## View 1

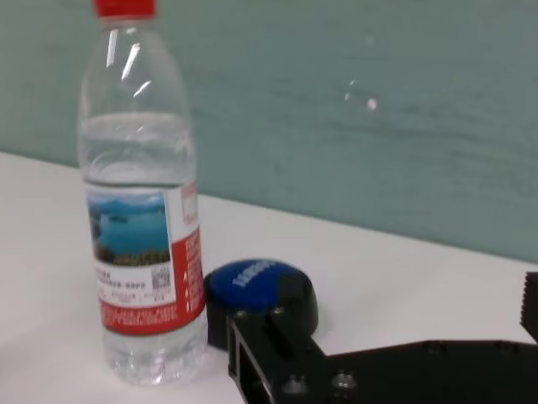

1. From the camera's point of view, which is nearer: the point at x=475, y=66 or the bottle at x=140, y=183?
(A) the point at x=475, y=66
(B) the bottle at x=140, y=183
B
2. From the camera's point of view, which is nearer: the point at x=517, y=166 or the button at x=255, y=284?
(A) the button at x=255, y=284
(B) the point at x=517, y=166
A
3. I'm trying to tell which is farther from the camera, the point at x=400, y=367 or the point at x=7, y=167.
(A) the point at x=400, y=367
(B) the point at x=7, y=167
B
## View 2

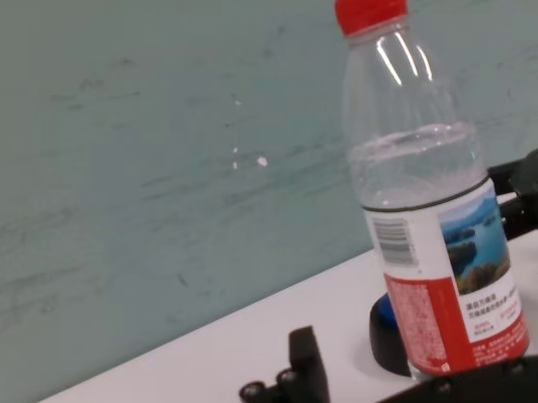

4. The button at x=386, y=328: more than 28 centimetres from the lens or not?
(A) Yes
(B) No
A
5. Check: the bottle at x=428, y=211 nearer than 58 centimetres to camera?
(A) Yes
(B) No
A
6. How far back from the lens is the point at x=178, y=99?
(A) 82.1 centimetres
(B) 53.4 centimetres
B
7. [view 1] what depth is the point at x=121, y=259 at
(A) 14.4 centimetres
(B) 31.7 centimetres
B
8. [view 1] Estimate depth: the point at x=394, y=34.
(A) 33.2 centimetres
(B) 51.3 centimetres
B
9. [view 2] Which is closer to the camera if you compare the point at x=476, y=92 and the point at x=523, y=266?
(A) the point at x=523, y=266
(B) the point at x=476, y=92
A
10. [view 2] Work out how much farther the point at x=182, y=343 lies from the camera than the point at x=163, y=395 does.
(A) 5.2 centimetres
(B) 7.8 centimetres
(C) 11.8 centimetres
B
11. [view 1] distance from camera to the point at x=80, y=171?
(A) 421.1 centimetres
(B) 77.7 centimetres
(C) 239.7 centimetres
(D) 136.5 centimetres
B
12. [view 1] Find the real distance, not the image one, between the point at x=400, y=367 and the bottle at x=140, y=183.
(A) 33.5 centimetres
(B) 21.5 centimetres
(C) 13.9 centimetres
B
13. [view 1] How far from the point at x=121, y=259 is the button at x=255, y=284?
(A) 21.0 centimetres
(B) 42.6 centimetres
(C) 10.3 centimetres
C
